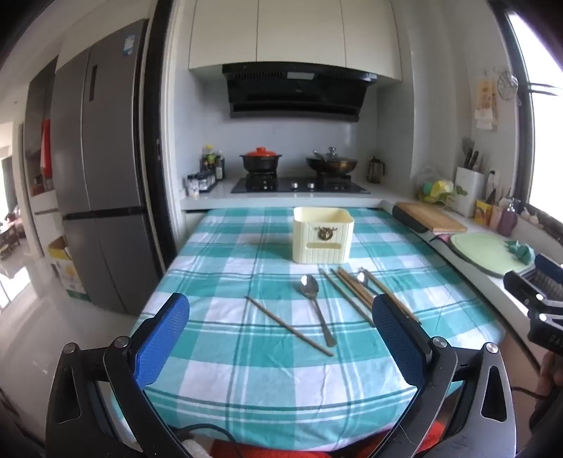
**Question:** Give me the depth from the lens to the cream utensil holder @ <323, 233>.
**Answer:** 562 mm

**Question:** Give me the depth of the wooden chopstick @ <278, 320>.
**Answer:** 410 mm

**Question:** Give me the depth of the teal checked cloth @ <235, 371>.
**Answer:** 298 mm

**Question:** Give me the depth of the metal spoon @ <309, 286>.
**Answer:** 488 mm

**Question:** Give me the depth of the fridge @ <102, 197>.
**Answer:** 898 mm

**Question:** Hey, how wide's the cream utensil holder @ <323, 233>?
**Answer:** 160 mm

